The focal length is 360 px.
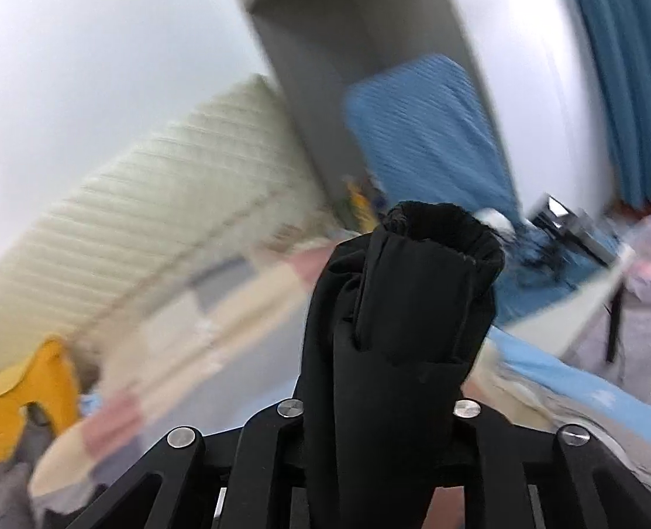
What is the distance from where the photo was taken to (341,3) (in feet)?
3.109

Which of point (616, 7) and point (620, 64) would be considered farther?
point (620, 64)

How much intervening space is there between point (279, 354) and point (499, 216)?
1.962 feet

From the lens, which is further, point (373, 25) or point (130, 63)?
point (373, 25)

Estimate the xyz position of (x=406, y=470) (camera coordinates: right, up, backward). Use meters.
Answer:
(0.016, -0.045, -0.068)

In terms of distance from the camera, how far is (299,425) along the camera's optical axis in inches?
3.11

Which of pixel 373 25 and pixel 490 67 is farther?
pixel 373 25

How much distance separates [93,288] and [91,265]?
6.8 centimetres

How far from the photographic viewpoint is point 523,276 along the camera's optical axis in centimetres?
71.2

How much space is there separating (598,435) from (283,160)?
100.7 centimetres

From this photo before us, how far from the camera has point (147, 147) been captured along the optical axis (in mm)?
894

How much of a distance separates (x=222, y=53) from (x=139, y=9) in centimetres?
34.0

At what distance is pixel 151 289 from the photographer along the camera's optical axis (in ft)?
3.247

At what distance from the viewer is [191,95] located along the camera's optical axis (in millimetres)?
958

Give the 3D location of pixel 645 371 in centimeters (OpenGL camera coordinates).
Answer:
(91.2, -33.4, -70.1)

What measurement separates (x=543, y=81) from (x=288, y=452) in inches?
45.58

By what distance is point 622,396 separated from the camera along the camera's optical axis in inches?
11.70

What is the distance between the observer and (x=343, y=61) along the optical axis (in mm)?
1023

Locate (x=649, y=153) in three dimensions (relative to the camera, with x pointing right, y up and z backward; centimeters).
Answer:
(126.7, 43.0, -93.5)

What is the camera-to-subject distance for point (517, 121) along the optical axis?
82.9 centimetres

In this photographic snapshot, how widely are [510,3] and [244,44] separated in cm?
81.5
